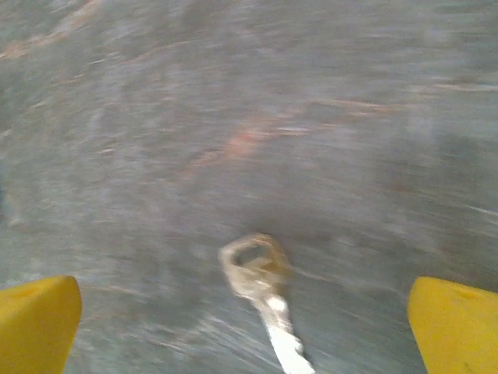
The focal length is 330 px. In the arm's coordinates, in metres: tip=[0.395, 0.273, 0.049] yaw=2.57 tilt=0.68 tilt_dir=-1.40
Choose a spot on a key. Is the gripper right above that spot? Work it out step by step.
Key: pixel (257, 282)
Where the gripper would land: (282, 269)
Gap right in the image ~ -0.010 m
Gap up in the image ~ -0.006 m
Image right, in the arm's axes = (cos(yaw), sin(yaw)) = (cos(2.57), sin(2.57)) = (-0.841, 0.541)
Image up, in the arm's axes = (-sin(yaw), cos(yaw)) = (-0.541, -0.841)
Move = gap right * image right + gap up * image up = -0.010 * (-0.841, 0.541) + (-0.006) * (-0.541, -0.841) = (0.012, 0.000) m
Goal = tip + move = (0.395, 0.273) + (0.012, 0.000) = (0.407, 0.273) m
Distance to move = sqrt(0.012**2 + 0.000**2) = 0.012 m
Lined up (within 0.02 m)? 0.012 < 0.02, so yes
